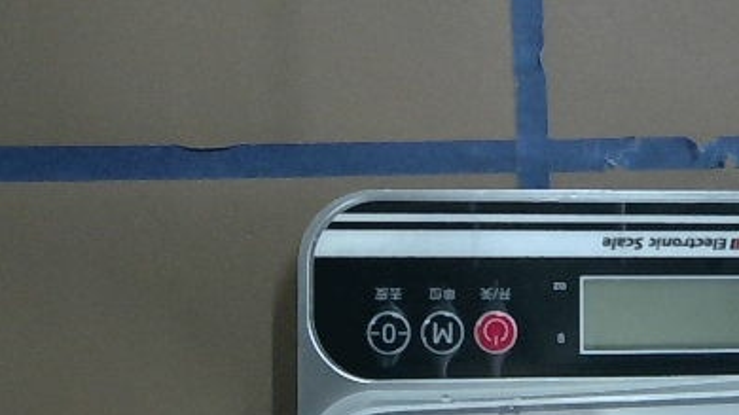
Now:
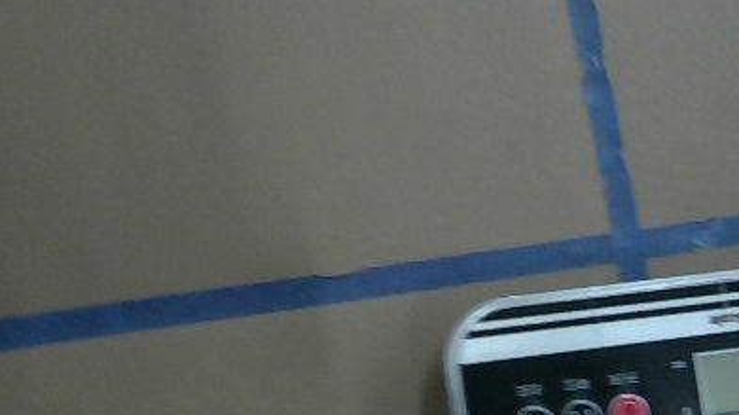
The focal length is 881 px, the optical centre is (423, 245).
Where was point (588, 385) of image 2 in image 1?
[454, 296]
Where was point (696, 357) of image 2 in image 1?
[582, 280]
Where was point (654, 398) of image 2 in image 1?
[527, 320]
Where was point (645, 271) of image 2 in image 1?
[547, 185]
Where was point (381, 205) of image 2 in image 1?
[261, 75]
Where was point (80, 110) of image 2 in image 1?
out of view
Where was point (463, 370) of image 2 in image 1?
[317, 263]
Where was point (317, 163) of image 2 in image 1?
[194, 20]
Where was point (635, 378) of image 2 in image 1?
[509, 294]
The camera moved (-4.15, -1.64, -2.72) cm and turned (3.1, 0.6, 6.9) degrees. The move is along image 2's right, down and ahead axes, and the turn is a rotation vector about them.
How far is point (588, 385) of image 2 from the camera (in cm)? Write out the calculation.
In image 1: (454, 296)
Lens distortion: small
Without the rotation = (454, 296) rotated by (-3.1, -0.6, -6.9) degrees = (454, 340)
Shift in x = 454 - 588 = -134 px
Pixels from centre = 454 - 423 = 31 px
Depth = (focal length * move right - pixels from centre * move ahead) / shift = (881 * (-4.15) - 31 * (-2.72)) / (-134) = (-3656.15 - (-84.32)) / (-134) = -3571.83 / (-134) = 26.7 cm
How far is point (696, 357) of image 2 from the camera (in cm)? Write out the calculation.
In image 1: (582, 280)
Lens distortion: small
Without the rotation = (582, 280) rotated by (-3.1, -0.6, -6.9) degrees = (579, 309)
Shift in x = 579 - 696 = -117 px
Pixels from centre = 579 - 423 = 156 px
Depth = (focal length * move right - pixels from centre * move ahead) / shift = (881 * (-4.15) - 156 * (-2.72)) / (-117) = (-3656.15 - (-424.32)) / (-117) = -3231.83 / (-117) = 27.6 cm
